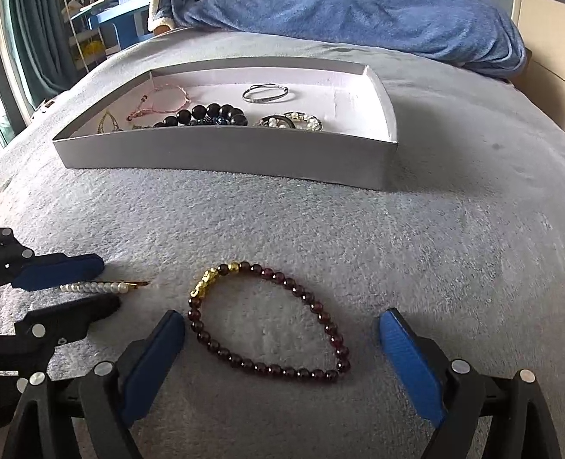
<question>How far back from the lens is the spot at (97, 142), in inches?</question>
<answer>Roughly 6.5 inches.</answer>
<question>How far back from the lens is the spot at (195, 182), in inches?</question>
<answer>Roughly 6.6 inches.</answer>
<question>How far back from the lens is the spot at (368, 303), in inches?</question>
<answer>Roughly 4.4 inches.</answer>
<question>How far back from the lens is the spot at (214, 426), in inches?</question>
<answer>Roughly 3.0 inches.</answer>
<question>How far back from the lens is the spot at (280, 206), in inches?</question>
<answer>Roughly 6.0 inches.</answer>
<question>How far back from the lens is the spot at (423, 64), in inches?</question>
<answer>Roughly 19.2 inches.</answer>
